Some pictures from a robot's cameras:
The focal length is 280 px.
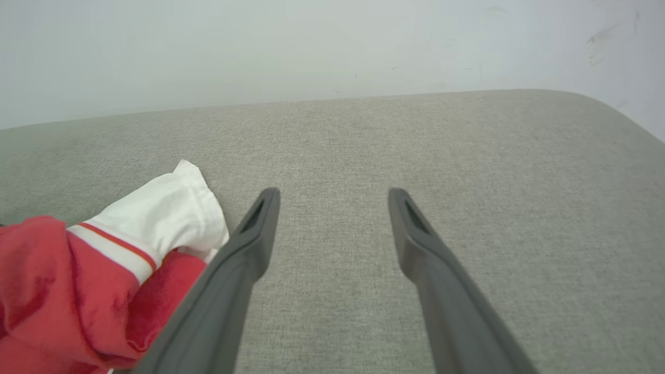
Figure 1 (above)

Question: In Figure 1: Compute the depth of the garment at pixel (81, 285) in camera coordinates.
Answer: About 13.5 cm.

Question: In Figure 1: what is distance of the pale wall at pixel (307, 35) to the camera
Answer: About 47.8 cm.

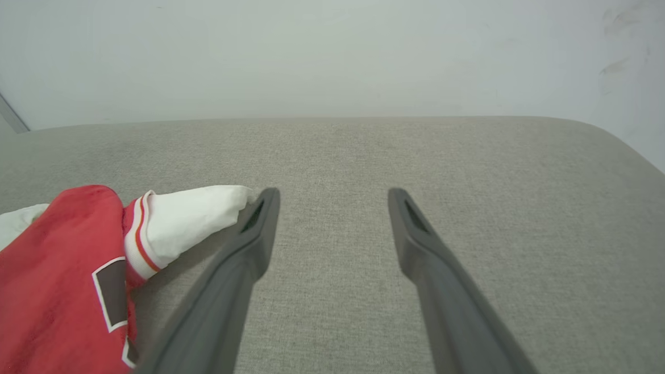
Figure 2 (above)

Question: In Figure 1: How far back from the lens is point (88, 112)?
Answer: About 59.7 cm.

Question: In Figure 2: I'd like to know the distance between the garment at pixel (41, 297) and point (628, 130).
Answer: About 94.1 cm.

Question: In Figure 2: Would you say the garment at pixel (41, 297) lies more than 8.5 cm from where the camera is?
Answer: Yes.

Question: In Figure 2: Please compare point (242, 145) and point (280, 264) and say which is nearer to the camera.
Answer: Point (280, 264).

